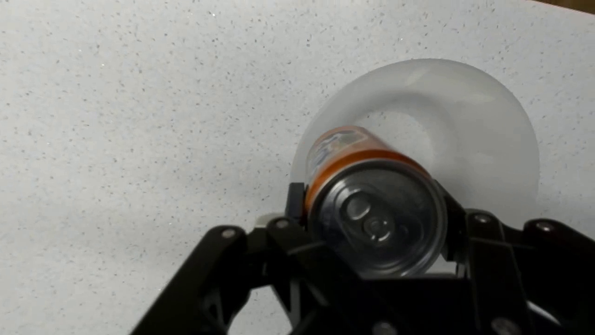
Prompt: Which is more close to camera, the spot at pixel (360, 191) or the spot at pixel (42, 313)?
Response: the spot at pixel (360, 191)

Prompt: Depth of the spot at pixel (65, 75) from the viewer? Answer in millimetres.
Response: approx. 316 millimeters

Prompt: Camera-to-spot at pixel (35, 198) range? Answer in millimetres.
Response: approx. 345 millimeters

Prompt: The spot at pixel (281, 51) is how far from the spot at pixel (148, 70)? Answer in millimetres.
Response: approx. 125 millimeters

